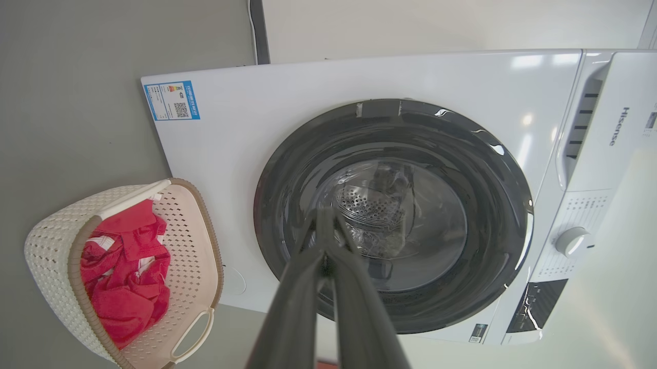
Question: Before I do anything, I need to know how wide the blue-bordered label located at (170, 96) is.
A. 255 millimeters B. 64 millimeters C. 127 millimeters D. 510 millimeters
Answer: B

